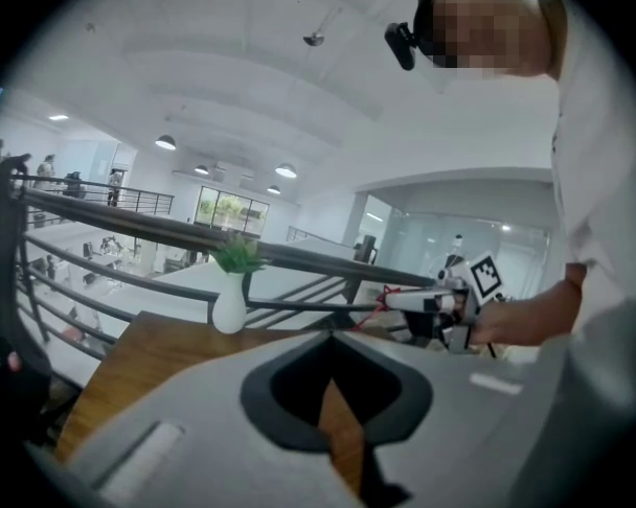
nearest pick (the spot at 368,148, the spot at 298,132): The spot at 368,148
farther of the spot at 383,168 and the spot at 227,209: The spot at 227,209
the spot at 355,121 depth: 3.00 m
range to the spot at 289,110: 3.08 m
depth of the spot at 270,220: 7.12 m
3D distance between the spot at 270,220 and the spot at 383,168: 5.77 m
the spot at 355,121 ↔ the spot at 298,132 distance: 1.69 m
